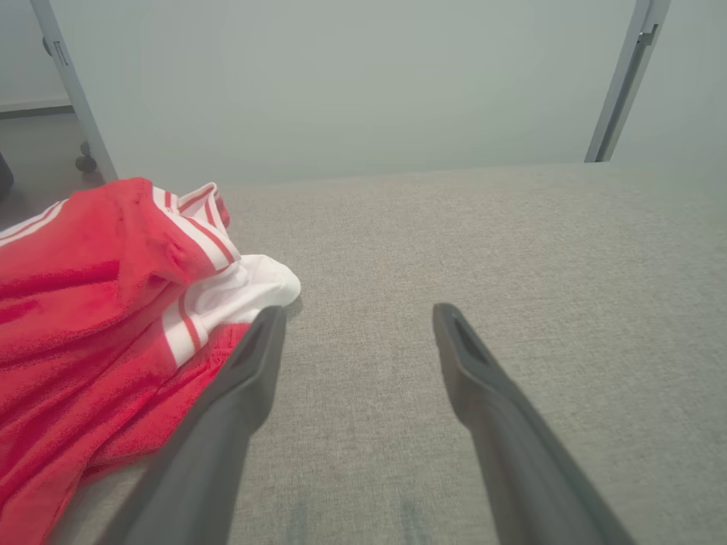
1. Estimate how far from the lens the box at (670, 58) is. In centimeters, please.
I can't see the box here.
